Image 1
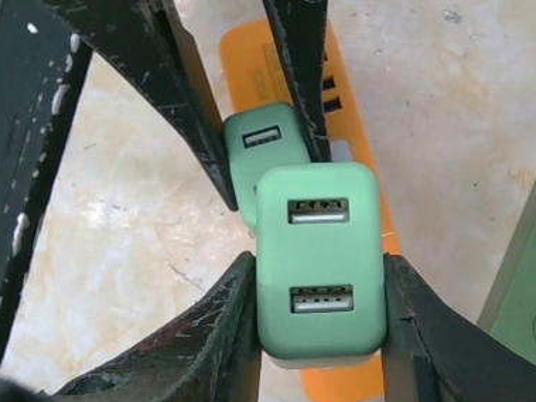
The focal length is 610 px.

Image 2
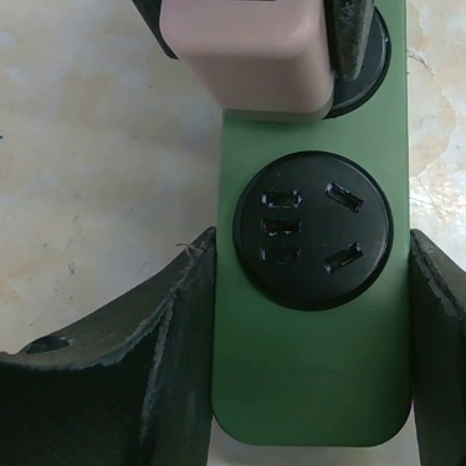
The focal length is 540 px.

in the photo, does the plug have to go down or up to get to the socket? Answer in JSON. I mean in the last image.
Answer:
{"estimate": "down"}
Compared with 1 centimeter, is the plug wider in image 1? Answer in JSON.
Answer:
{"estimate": true}
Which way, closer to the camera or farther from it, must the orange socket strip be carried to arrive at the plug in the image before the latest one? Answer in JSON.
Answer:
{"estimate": "closer"}
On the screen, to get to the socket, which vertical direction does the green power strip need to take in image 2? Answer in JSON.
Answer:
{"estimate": "up"}
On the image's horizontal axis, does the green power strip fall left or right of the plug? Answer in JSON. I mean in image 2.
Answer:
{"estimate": "right"}
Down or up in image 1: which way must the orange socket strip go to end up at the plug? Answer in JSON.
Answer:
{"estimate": "up"}
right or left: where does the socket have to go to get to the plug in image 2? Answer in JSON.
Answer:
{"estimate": "left"}
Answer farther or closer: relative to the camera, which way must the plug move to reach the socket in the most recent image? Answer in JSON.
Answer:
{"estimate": "farther"}
